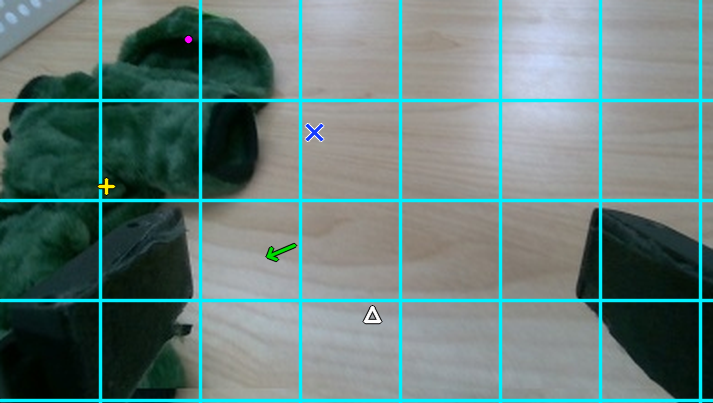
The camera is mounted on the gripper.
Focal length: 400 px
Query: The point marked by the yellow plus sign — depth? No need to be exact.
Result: Roughly 21 centimetres
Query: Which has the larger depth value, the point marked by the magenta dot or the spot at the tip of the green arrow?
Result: The point marked by the magenta dot
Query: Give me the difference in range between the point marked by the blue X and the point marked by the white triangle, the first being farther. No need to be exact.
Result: Roughly 7 centimetres
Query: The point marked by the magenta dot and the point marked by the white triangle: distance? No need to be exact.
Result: Roughly 23 centimetres
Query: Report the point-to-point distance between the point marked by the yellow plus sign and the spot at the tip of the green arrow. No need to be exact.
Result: Roughly 10 centimetres
